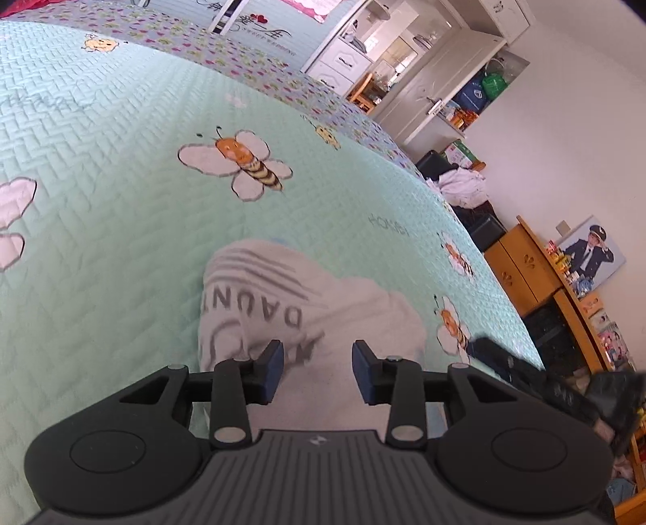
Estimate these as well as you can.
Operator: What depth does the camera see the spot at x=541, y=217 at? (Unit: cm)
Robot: That's 161.8 cm.
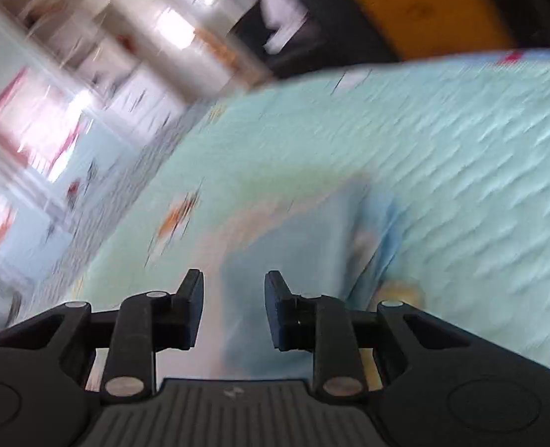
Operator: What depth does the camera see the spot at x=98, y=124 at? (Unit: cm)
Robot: That's 221.6 cm.
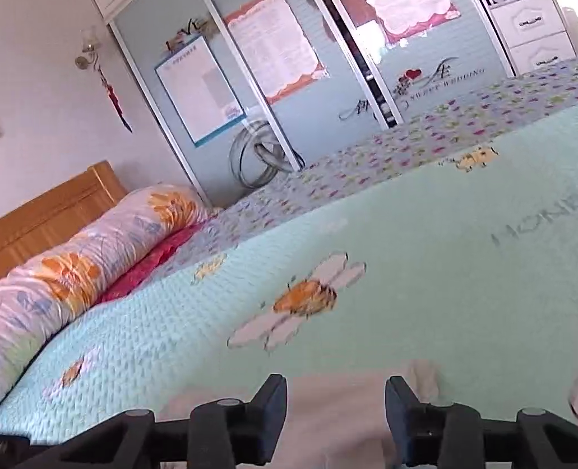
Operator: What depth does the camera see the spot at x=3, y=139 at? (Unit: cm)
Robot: That's 164.1 cm.
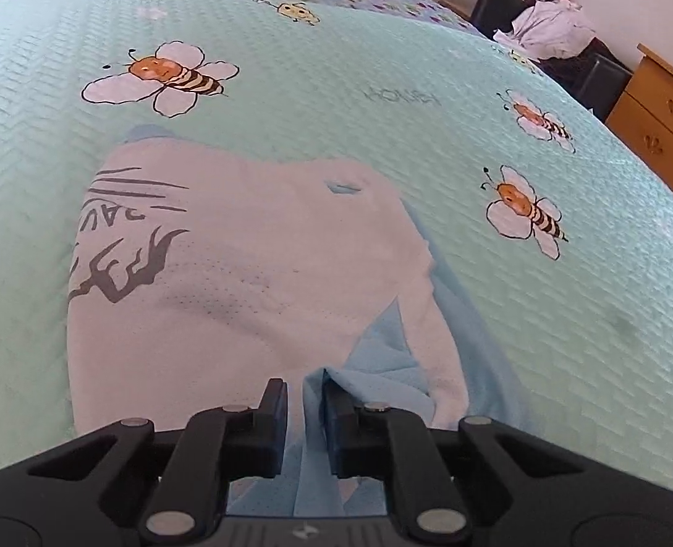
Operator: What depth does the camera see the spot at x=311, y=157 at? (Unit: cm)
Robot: That's 37.7 cm.
